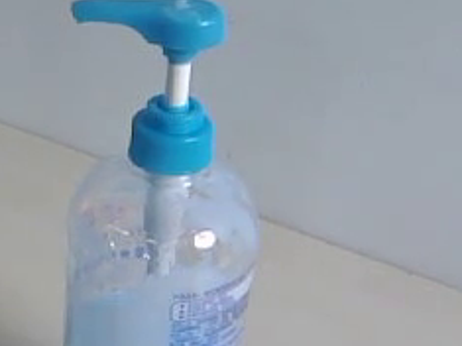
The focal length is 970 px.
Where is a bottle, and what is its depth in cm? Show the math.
Pixel: (164, 221)
Endpoints: (68, 252), (255, 257)
Apparent size = sqrt((255 - 68)^2 + (257 - 252)^2) = 187 px
Real size ≈ 8.4 cm
Distance from the camera = focal length * real size / apparent size = 970 * 8.4 / 187 = 43.6 cm
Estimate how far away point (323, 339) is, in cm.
63.4
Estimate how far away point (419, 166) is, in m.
0.658
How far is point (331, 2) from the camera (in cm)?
63.3
